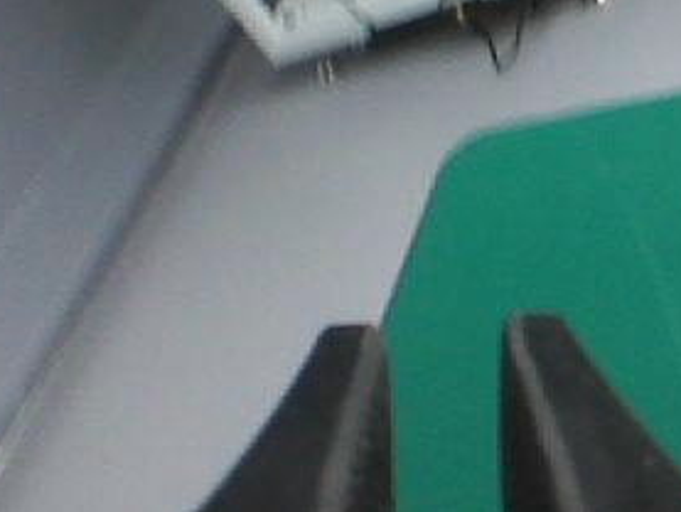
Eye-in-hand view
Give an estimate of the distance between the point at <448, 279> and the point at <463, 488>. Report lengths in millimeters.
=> 125 mm
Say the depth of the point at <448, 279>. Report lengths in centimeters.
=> 60.0 cm
